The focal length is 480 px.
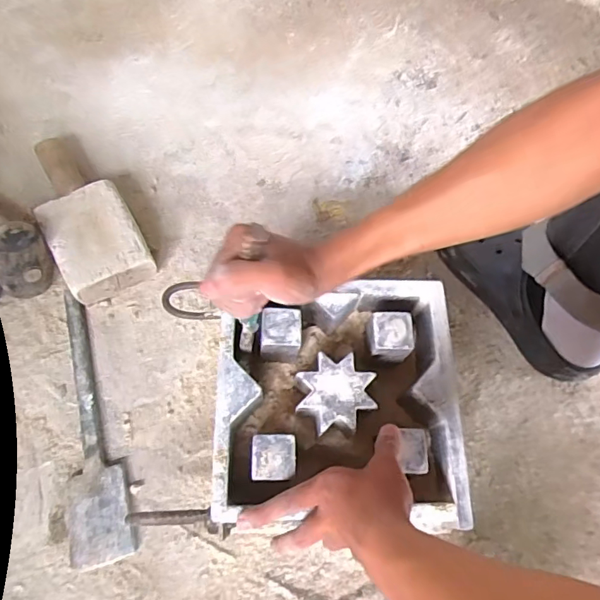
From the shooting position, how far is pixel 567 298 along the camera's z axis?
0.493 meters

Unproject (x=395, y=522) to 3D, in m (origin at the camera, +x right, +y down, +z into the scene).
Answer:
(0.060, 0.141, 0.305)

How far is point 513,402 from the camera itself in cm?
58.6

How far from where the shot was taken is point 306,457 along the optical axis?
0.492 m

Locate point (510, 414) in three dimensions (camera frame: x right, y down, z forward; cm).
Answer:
(25.3, 13.8, 58.1)

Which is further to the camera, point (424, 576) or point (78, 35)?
point (78, 35)

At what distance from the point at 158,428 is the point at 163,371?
0.068 metres

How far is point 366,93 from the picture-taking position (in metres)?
0.753

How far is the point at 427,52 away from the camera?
79.8 cm

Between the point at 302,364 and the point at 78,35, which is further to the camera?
the point at 78,35

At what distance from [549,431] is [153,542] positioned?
0.469 metres

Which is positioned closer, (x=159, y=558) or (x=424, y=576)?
(x=424, y=576)

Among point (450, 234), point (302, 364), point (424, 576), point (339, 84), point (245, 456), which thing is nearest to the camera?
point (424, 576)

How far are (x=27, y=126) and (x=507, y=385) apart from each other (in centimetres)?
76.4

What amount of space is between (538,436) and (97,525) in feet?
1.663

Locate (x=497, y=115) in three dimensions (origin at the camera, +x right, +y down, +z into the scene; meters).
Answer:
(0.307, -0.286, 0.750)

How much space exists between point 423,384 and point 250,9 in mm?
695

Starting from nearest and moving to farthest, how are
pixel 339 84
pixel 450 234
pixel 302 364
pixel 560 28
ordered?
pixel 450 234, pixel 302 364, pixel 339 84, pixel 560 28

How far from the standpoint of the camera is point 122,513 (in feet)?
1.711

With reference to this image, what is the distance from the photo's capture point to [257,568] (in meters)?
0.513

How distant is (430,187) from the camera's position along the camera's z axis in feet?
1.181

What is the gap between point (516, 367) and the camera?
602mm

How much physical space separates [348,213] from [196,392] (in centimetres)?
31.1
